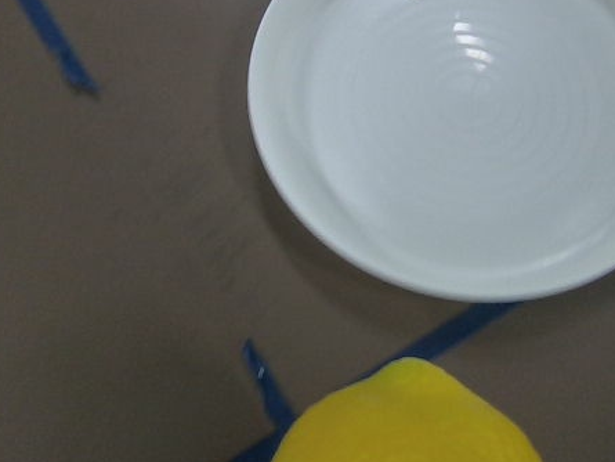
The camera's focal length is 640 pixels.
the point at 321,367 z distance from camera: 0.250 m
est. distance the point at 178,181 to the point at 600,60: 0.186 m
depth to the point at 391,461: 0.133 m
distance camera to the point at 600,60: 0.263 m
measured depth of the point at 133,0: 0.295 m
